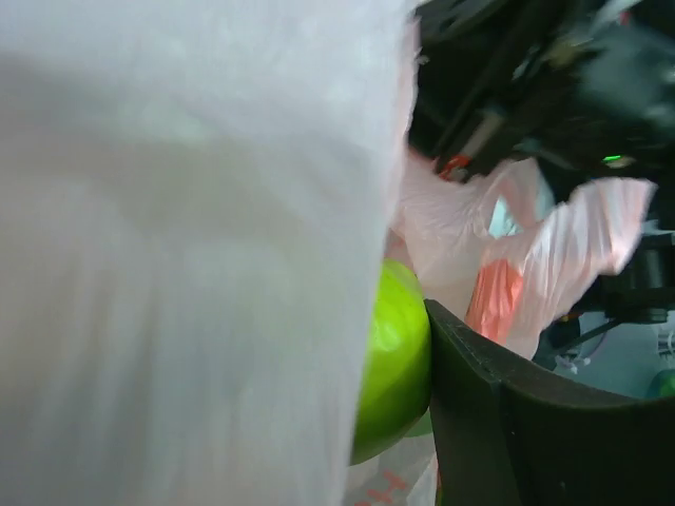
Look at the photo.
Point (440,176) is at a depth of 21cm.
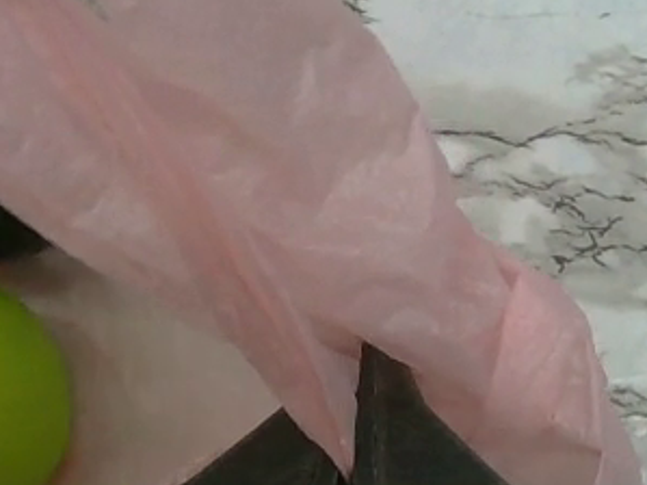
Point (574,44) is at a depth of 28cm.
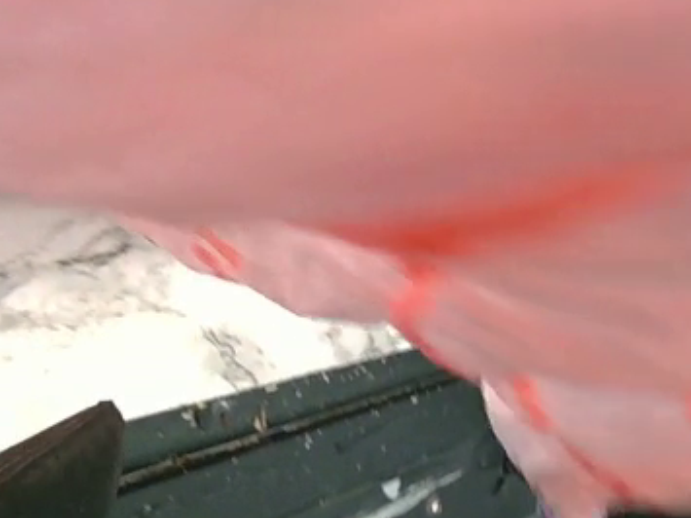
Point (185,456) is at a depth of 34cm.
